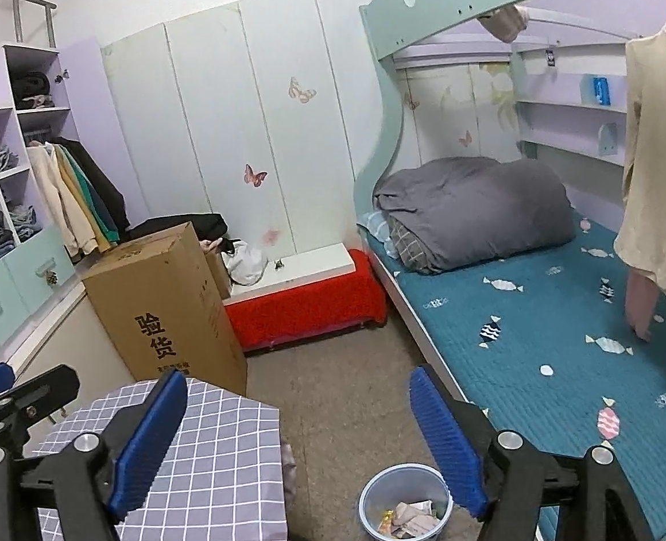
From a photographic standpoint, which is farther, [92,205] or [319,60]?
[319,60]

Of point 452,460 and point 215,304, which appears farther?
point 215,304

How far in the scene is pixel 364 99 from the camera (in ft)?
5.62

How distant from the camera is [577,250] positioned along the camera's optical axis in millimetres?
1323

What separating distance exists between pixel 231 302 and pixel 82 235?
2.580 feet

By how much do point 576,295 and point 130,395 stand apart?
4.648 feet

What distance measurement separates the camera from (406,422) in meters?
1.29

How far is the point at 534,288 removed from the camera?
1178 millimetres

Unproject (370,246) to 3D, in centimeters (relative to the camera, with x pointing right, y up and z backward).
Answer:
(19.6, 12.7, -183.3)

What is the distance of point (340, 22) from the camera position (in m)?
1.51

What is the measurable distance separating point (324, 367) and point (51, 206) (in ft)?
4.81

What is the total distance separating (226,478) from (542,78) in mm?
2224

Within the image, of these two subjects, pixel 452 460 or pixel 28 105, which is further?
pixel 28 105

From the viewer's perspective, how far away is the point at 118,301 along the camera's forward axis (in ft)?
3.92

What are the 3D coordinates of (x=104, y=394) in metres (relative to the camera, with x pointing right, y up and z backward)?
(-0.898, -0.494, -1.128)

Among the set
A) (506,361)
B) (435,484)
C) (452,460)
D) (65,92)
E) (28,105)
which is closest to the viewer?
(452,460)

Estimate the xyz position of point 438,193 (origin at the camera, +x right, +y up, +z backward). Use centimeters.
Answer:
(48.6, 34.8, -154.1)

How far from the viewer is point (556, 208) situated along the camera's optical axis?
1330 mm

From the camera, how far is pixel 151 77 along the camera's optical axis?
57.62 inches

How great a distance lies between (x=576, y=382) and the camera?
2.479 ft

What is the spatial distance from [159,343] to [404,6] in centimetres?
166.4

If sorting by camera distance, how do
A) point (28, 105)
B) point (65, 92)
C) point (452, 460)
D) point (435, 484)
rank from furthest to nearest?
point (65, 92) → point (28, 105) → point (435, 484) → point (452, 460)

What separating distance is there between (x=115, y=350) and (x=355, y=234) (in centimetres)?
140.5
